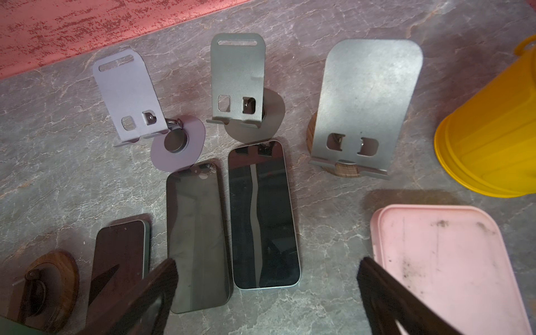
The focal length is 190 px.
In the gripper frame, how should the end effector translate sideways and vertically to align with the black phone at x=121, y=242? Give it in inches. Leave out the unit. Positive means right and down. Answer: [-6.7, 3.8]
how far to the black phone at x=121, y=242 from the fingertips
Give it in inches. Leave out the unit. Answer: 8.7
